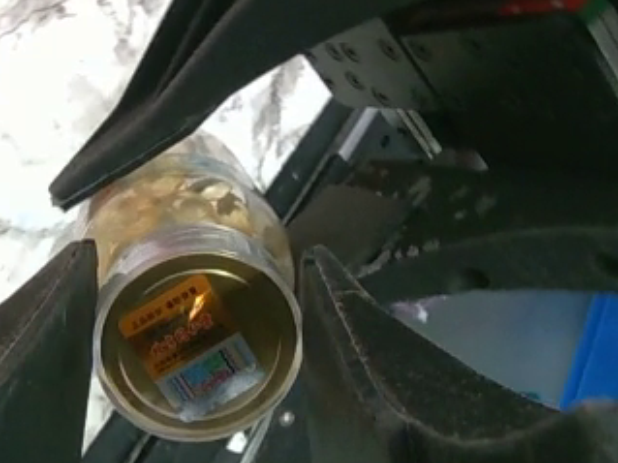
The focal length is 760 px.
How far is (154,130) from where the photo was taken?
0.167 m

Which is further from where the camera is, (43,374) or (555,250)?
(555,250)

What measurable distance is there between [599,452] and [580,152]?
0.132 m

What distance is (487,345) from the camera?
2.387 ft

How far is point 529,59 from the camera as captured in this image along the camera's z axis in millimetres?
146

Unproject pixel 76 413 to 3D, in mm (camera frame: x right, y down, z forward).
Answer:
(-35, 27, 114)

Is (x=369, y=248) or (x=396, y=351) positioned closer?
(x=396, y=351)

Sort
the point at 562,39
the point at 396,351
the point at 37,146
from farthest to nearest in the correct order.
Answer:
the point at 37,146, the point at 562,39, the point at 396,351

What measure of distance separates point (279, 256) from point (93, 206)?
5.2cm

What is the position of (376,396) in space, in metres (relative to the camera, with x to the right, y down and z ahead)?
(0.006, 0.016, 0.077)

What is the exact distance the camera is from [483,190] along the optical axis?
0.592 feet

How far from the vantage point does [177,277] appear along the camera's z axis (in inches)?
5.42

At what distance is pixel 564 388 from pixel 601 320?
8.8 cm

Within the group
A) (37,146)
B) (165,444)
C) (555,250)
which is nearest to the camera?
(555,250)

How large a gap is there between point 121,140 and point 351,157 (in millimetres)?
456

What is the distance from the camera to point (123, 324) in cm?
13.7

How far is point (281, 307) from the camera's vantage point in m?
0.144

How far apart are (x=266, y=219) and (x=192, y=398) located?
0.041 m

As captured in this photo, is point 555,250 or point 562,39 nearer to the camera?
point 562,39

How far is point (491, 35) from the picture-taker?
5.81 inches

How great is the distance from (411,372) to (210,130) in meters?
0.441

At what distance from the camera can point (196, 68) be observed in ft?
0.515

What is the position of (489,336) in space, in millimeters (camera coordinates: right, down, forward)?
(164, 95, 732)
